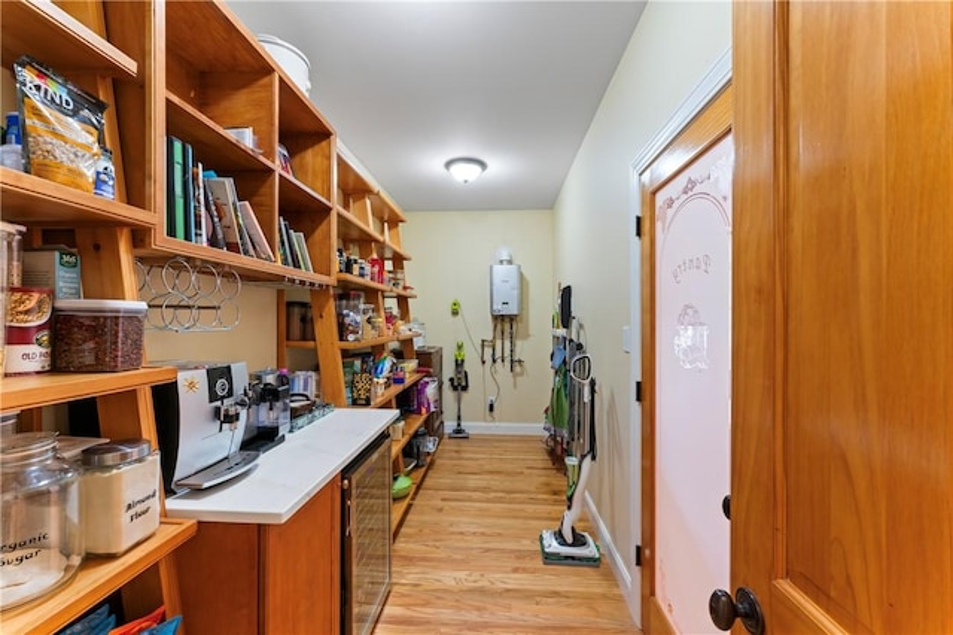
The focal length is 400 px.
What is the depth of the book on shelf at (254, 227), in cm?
142.8
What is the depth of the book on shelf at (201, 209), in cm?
118.4
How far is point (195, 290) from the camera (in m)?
1.43
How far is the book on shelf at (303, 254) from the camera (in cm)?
184.1
